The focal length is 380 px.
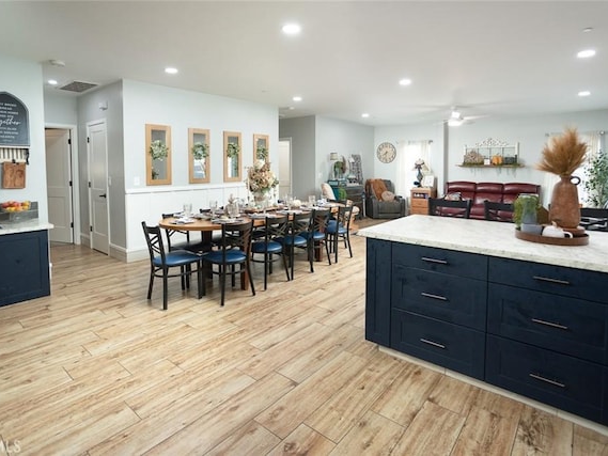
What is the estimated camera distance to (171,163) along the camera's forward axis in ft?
20.4

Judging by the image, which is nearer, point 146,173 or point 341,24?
point 341,24

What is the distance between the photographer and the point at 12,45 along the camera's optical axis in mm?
4009

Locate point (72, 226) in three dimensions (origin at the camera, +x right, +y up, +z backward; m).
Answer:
(-4.34, 0.02, -7.06)

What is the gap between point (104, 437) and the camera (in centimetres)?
199

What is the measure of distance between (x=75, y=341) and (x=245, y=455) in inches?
80.2

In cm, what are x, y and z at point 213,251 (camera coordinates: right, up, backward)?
(-100, -26, -417)

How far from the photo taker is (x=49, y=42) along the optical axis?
392cm

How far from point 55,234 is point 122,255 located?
7.79ft

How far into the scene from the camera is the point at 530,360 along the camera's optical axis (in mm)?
2147

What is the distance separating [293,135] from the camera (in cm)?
970

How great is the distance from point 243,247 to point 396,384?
234 centimetres

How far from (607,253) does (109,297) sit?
439 cm

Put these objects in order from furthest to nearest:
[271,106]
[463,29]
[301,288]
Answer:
[271,106]
[301,288]
[463,29]

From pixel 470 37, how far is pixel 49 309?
199 inches

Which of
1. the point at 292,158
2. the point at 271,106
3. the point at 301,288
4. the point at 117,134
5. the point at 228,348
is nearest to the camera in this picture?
the point at 228,348

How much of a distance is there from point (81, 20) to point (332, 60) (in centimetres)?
265

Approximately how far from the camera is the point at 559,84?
588 cm

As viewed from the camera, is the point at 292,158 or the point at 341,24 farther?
the point at 292,158

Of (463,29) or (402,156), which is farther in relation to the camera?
(402,156)

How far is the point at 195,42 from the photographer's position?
3.93 m

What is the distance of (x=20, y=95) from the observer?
4.54 m

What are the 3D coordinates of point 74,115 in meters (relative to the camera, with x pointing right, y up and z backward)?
(-4.11, 2.01, -6.76)
